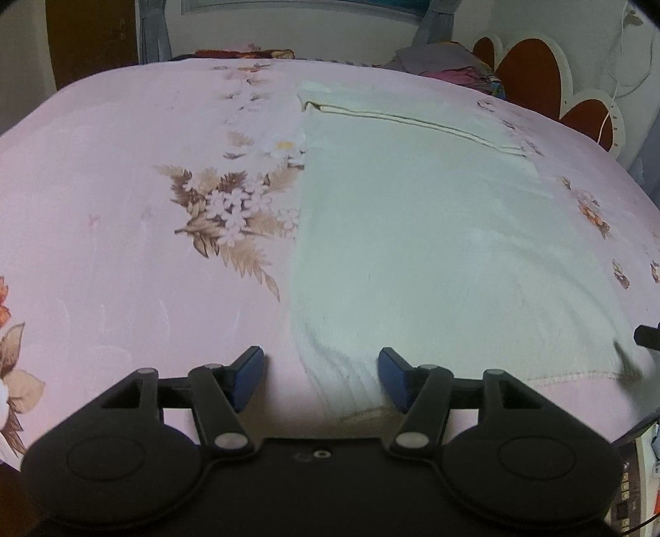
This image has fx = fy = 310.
Operator: What distance is there between the cream knitted garment at <412, 231> and the pink floral bedsheet at <123, 231> (m)? No need to be exact. Digits only.
Robot: 0.24
Operator: Report the depth value at the cream knitted garment at <412, 231>. [m] No need to be exact. Digits only.
Robot: 0.24
Operator: How far is the pink floral bedsheet at <123, 231> from where the picture was taken (m)? No need to be exact. Digits only.
Robot: 0.21
Operator: In this picture, how far from the camera is the surface at <245, 65> (m)? No need to be exact. Digits only.
Robot: 0.52
Operator: Which of the surface at <90, 254> and the surface at <533, 205> is at the greater distance from the camera?
Robot: surface at <533, 205>
Operator: How far does the surface at <524, 73> lie from the point of view of this shot (m)? No need to be exact. Digits only.
Robot: 1.11
